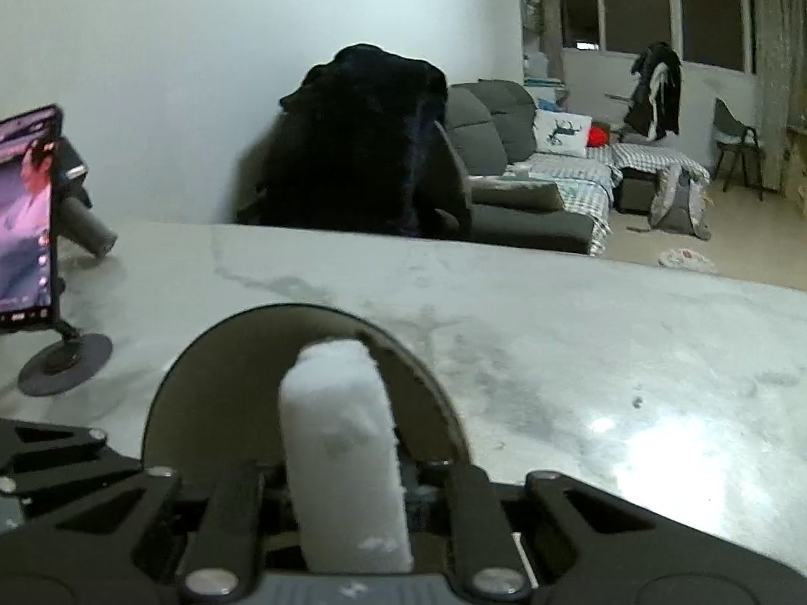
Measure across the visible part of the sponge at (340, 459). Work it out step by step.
Physical size ~ 2.0 cm
Opposite edges: (285, 467), (397, 452)
Apparent size = sqrt((397 - 285)**2 + (467 - 452)**2) = 113 px
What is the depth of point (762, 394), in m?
0.237
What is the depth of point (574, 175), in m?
2.165
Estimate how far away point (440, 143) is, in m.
1.124
